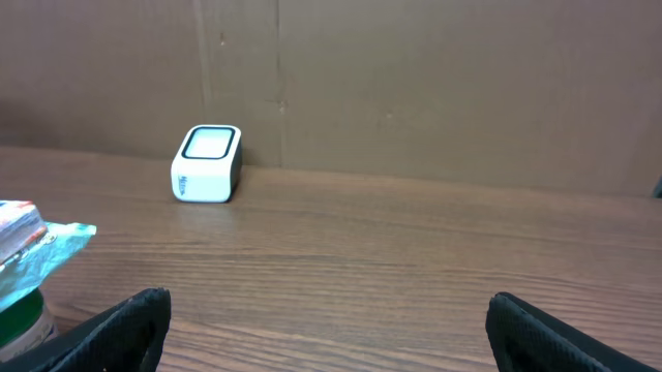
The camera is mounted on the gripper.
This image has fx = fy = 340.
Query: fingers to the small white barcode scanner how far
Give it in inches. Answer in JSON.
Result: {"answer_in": 17.3}
